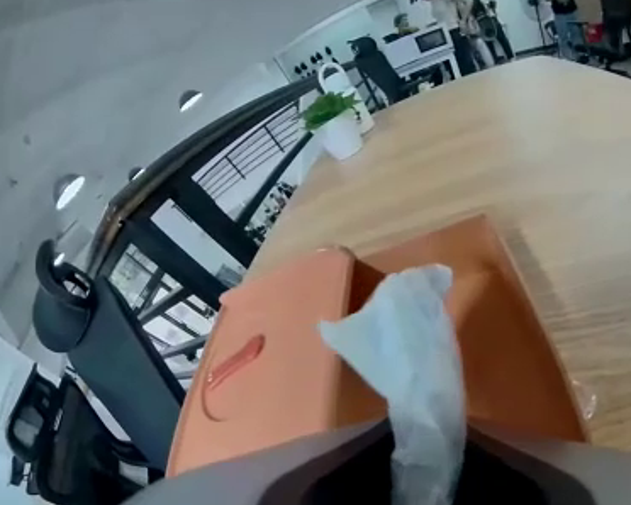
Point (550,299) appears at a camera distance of 12.2 cm.
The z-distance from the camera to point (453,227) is 14.7 cm.
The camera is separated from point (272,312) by 19.0 cm.
